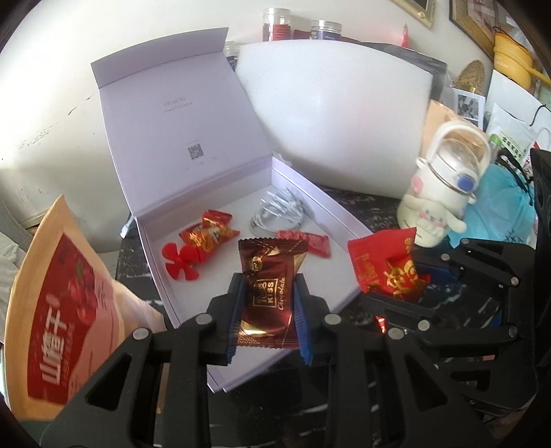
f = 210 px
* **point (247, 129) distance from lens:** 30 centimetres
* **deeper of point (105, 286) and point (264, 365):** point (264, 365)
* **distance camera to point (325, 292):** 23 centimetres
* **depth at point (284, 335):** 11 centimetres
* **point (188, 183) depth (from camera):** 26 centimetres
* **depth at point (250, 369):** 17 centimetres
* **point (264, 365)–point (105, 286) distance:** 16 centimetres
